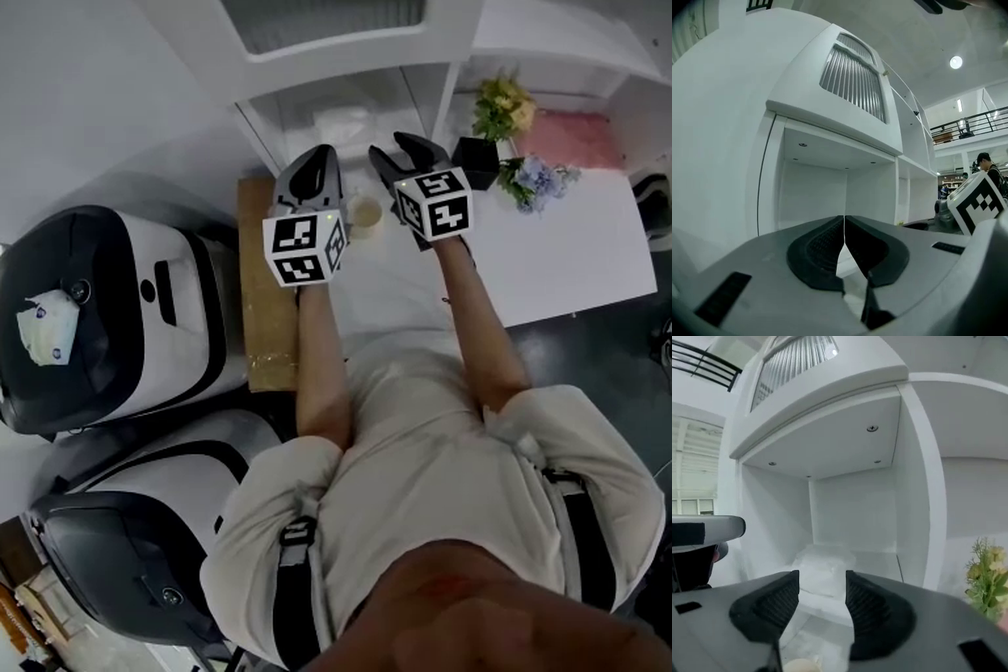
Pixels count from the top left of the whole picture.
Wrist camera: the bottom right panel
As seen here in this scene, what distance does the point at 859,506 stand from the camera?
1.078ft

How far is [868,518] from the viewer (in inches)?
12.59

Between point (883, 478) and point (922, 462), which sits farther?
point (883, 478)

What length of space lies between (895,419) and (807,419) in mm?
101

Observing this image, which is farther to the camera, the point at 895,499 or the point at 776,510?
the point at 895,499

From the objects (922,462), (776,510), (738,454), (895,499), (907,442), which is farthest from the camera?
(895,499)

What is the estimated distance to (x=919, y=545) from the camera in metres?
0.106

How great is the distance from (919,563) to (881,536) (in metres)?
0.210

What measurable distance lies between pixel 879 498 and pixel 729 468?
3.287 ft

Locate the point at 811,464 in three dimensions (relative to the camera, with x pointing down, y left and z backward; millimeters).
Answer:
(-85, 61, -243)

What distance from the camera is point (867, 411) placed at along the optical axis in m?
0.108

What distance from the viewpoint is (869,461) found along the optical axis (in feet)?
0.828

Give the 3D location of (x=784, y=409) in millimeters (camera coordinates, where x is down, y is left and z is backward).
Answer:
(-112, 60, -108)

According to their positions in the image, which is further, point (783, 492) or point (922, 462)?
point (783, 492)

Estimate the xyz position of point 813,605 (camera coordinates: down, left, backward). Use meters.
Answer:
(0.137, 0.032, -0.124)

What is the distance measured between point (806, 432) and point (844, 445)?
6.8cm

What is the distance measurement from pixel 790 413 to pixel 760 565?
0.854 feet

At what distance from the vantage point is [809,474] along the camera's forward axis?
0.991ft

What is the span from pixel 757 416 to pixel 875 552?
0.390 metres

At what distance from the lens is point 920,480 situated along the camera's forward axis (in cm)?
9.8

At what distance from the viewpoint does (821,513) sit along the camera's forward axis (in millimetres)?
369

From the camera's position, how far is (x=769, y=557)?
20.4cm

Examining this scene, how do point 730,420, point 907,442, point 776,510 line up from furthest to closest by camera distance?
point 730,420, point 776,510, point 907,442
